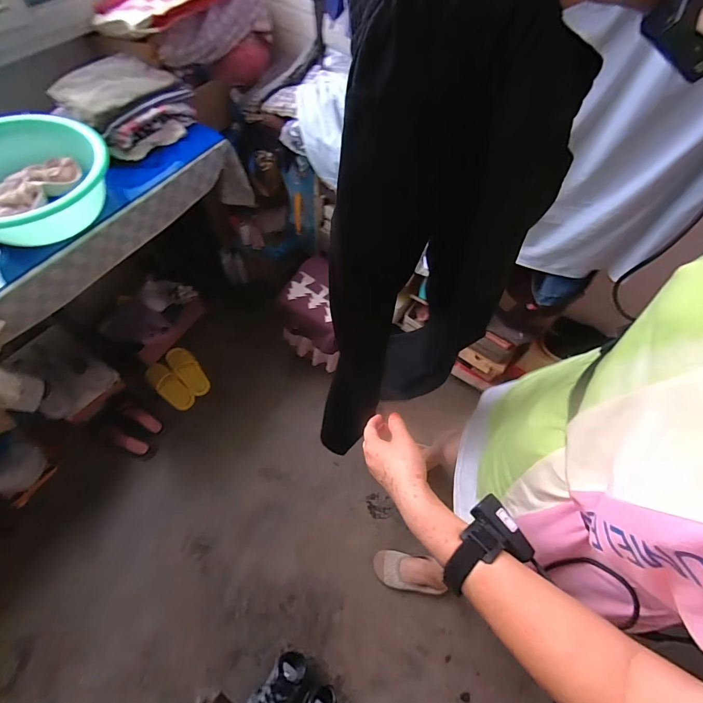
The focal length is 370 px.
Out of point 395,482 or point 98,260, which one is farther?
point 98,260

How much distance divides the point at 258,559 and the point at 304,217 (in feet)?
3.844

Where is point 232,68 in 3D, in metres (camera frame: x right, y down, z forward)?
(-0.386, -0.919, 1.193)

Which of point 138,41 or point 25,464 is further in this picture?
point 25,464

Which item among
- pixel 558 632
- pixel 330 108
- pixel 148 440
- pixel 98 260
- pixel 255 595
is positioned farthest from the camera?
pixel 148 440

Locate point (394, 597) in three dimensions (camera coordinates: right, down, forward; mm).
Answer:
(136, 776, 1155)

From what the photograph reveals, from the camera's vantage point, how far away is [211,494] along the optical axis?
1261mm

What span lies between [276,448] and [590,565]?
106.7 cm

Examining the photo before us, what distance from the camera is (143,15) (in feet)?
3.022

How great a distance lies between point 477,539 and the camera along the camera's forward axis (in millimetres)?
366

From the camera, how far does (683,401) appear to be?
0.808 ft

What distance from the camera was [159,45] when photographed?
39.57 inches

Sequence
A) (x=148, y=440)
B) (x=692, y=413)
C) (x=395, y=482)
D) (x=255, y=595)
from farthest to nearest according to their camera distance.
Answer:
(x=148, y=440)
(x=255, y=595)
(x=395, y=482)
(x=692, y=413)

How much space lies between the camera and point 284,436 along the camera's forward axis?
135.2 cm

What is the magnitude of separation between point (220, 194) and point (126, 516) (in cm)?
109.1

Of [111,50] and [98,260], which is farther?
[111,50]

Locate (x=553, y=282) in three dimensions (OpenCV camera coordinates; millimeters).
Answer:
(493, -168, 898)

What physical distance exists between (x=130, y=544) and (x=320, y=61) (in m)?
1.614

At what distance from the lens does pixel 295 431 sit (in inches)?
53.66

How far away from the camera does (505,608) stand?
0.326 metres

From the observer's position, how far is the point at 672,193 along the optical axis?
0.671 meters

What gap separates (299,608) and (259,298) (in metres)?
1.143

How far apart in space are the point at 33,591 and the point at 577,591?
1.379 meters
